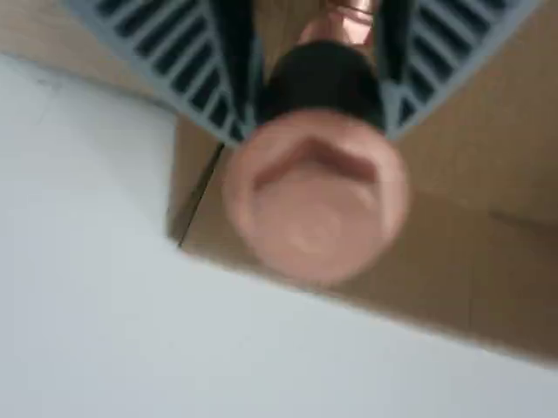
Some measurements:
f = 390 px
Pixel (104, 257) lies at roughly 11.1 inches from the camera.
